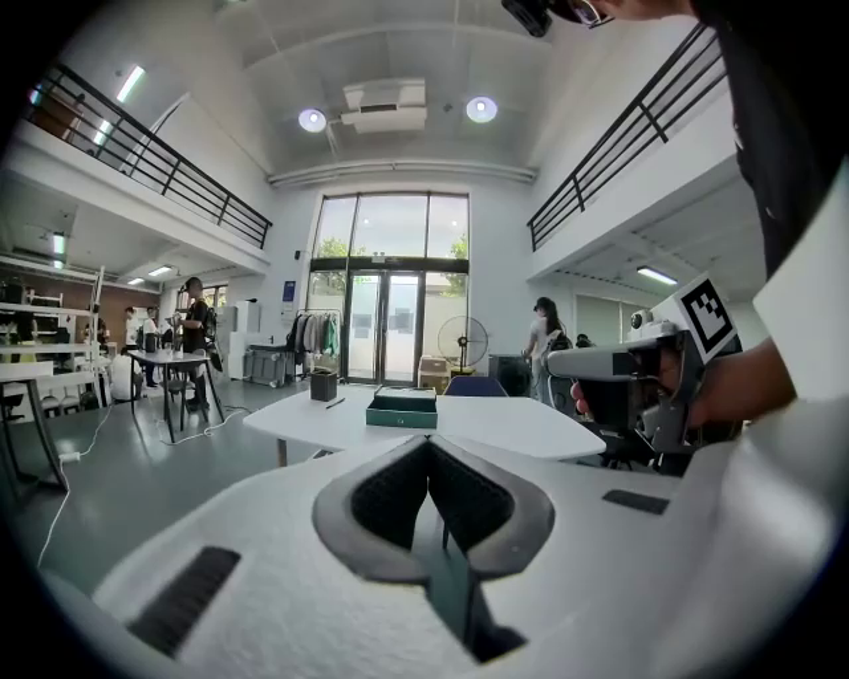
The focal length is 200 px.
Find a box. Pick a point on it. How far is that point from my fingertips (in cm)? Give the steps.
Where the fingertips would meet: pixel (437, 430), depth ≈ 11.0 cm
Box: pixel (414, 406), depth ≈ 77.6 cm
Ahead = object depth − fingertip depth = 77.6 − 11.0 = 66.6 cm
Right of the fingertips ≈ -4.4 cm
Down from the fingertips ≈ 22.0 cm
Straight-line distance = √(ahead² + right² + down²) = √(66.6² + (-4.4)² + 22.0²) = 70.3 cm
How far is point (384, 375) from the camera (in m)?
4.160
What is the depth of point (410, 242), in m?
4.200
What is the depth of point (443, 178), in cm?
392.6
